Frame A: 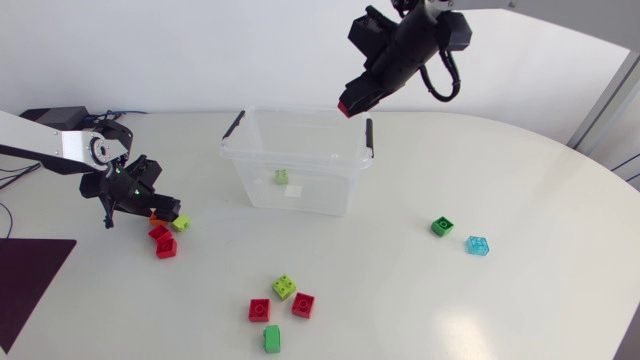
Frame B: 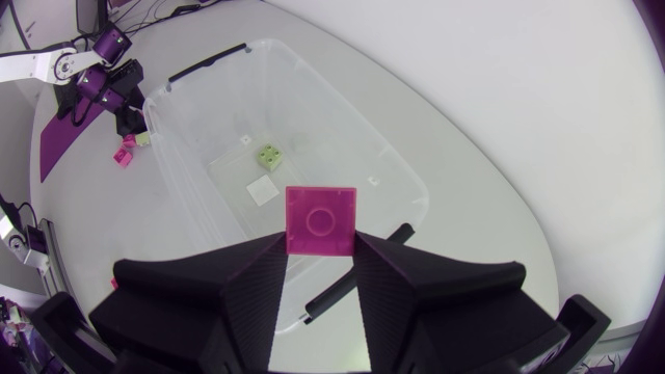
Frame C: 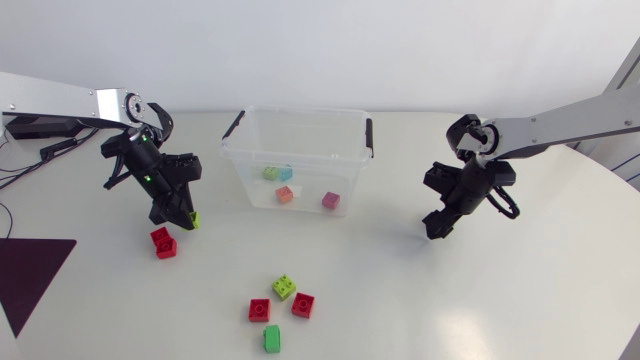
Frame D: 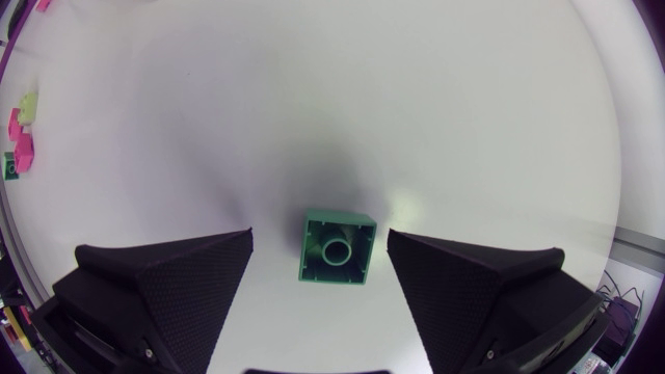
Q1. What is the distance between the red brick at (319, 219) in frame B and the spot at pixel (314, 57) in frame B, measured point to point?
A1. My estimate is 0.512 m.

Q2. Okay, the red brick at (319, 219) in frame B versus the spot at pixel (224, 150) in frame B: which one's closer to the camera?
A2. The red brick at (319, 219) in frame B sits closer.

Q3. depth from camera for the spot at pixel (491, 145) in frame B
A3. Its depth is about 0.449 m.

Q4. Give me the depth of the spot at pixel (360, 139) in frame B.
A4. It's roughly 0.235 m from the lens.

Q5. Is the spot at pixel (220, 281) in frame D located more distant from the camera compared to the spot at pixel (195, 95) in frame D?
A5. no

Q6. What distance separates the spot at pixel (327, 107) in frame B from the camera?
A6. Maybe 0.251 m.

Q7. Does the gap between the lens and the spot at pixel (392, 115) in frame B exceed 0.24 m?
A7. yes

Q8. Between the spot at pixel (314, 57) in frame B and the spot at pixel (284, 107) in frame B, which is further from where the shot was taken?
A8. The farther one is the spot at pixel (314, 57) in frame B.

